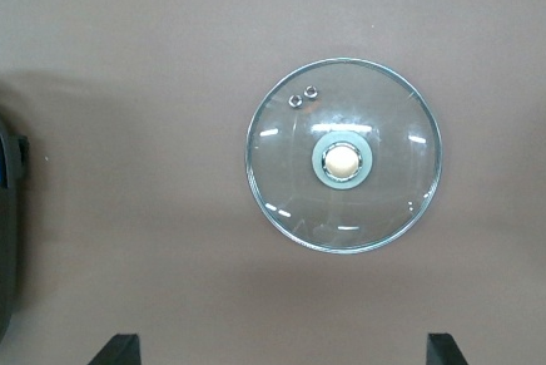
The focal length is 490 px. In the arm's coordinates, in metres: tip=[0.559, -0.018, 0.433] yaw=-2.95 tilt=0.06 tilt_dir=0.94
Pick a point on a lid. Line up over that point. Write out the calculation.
Lid: at (343, 149)
Where the gripper would land: (324, 167)
Gap right in the picture ≈ 0.023 m
Gap up in the picture ≈ 0.021 m
Picture right, in the arm's axes = (cos(yaw), sin(yaw)) = (cos(-2.95), sin(-2.95)) = (-0.982, -0.190)
Picture up, in the arm's axes = (-sin(yaw), cos(yaw)) = (0.190, -0.982)
Move = gap right × picture right + gap up × picture up = 0.023 × (-0.982, -0.190) + 0.021 × (0.190, -0.982) = (-0.019, -0.025) m
Goal = tip + move = (0.559, -0.018) + (-0.019, -0.025) = (0.540, -0.043) m
Distance to move = √((-0.019)² + (-0.025)²) = 0.031 m
Lined up before moving (within 0.02 m)? 0.031 ≥ 0.02, so no
